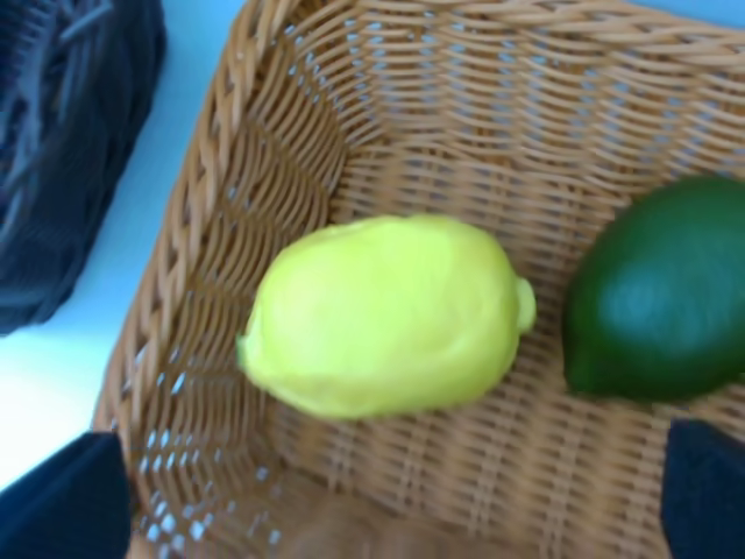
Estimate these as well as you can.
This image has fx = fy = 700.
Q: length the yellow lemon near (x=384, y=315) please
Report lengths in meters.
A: Around 0.081 m.
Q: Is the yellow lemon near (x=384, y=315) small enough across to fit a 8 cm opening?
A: Yep.
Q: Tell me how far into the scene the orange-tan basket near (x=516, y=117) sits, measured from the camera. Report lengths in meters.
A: Around 0.240 m.
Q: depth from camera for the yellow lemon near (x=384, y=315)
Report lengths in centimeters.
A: Around 18.5 cm.
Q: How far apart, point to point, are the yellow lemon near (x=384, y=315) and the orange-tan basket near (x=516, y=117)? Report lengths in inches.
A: Around 3.8 in.
